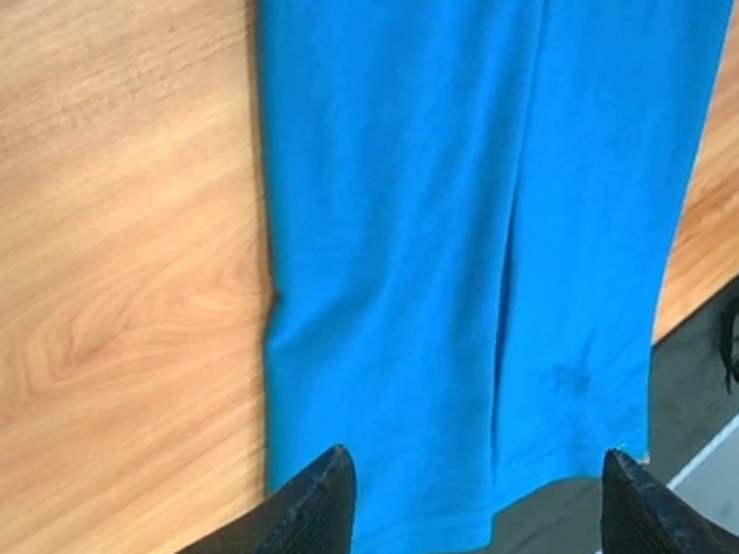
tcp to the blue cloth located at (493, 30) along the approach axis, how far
6.9 inches

